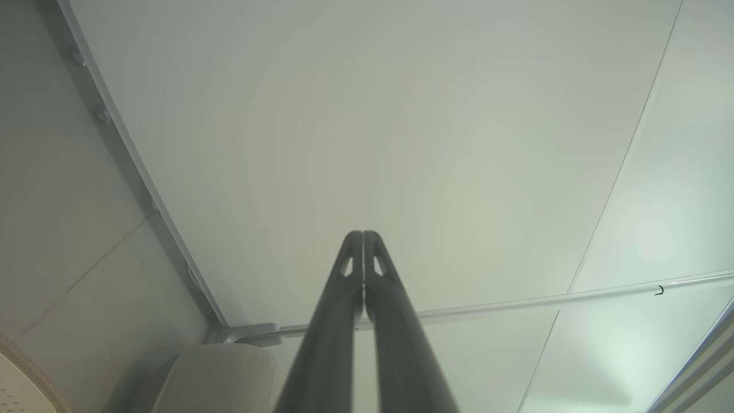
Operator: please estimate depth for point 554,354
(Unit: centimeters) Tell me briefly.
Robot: The camera is 112.4 cm from point 554,354.
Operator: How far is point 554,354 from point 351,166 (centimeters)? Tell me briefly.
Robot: I'd say 115.0 cm.
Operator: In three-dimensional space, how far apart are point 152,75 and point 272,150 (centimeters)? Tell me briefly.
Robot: The distance is about 26.3 cm.
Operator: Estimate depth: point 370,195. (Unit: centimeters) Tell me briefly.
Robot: I'd say 70.7 cm.
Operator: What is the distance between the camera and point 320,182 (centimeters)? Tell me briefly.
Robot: Point 320,182 sits about 67.7 cm away.
